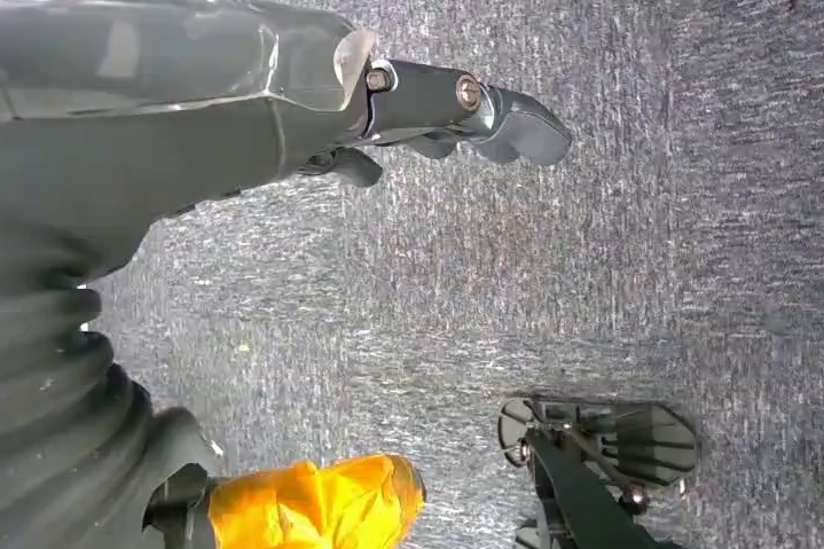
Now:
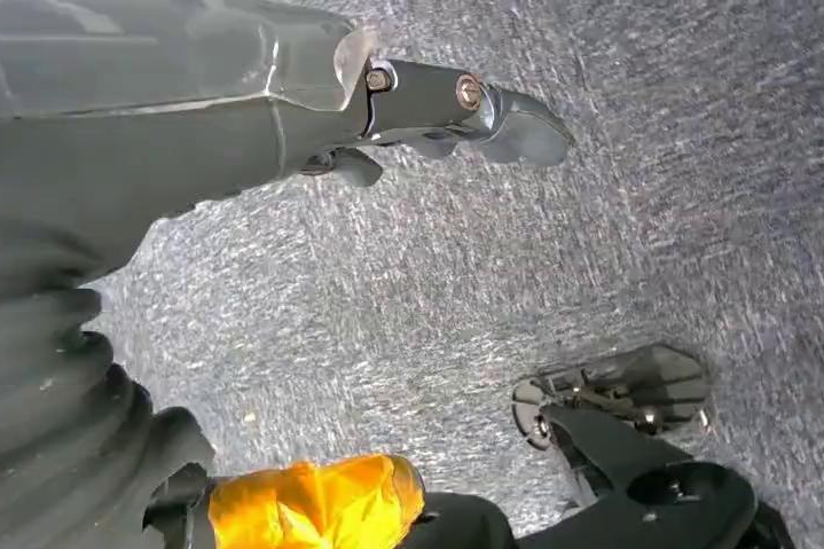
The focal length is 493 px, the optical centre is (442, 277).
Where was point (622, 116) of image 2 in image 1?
[696, 168]
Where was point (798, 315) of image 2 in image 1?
[808, 420]
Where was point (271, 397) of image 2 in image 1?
[268, 334]
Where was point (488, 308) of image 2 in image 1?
[502, 317]
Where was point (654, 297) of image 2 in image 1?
[670, 358]
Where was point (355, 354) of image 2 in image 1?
[360, 320]
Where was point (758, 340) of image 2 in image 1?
[760, 431]
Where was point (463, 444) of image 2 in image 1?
[442, 436]
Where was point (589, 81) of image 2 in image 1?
[672, 121]
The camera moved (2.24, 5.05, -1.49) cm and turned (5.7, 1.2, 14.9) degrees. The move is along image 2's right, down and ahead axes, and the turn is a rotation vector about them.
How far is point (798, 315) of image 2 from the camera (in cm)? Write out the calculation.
Match in image 1: (808, 420)
Lens distortion: small
Corrected for the turn = (808, 420) rotated by (-5.7, -1.2, -14.9) degrees = (832, 371)
Parallax in y = 371 - 315 = 56 px
Pixels from centre = 371 - 277 = 94 px
Depth = (focal length * move down - pixels from centre * move ahead) / parallax = (493 * 5.05 - 94 * (-1.49)) / 56 = (2489.65 - (-140.06)) / 56 = 2629.71 / 56 = 47.0 cm
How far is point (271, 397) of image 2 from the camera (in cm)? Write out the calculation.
Match in image 1: (268, 334)
Lens distortion: small
Corrected for the turn = (268, 334) rotated by (-5.7, -1.2, -14.9) degrees = (280, 430)
Parallax in y = 430 - 397 = 33 px
Pixels from centre = 430 - 277 = 153 px
Depth = (focal length * move down - pixels from centre * move ahead) / parallax = (493 * 5.05 - 153 * (-1.49)) / 33 = (2489.65 - (-227.97)) / 33 = 2717.62 / 33 = 82.4 cm
